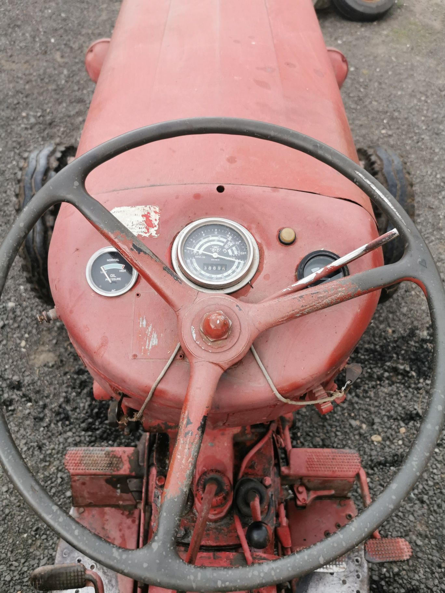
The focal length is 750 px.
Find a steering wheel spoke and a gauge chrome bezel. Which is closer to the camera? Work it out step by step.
Steering wheel spoke: at (186, 450), depth ≈ 73.7 cm
Gauge chrome bezel: at (216, 284), depth ≈ 85.7 cm
Compare the depths: 73.7 < 85.7
Closer to the camera: steering wheel spoke
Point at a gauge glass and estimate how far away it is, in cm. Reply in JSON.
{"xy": [216, 253], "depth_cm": 88.1}
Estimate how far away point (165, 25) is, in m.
1.181
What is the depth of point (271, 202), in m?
0.932
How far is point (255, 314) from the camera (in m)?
0.797
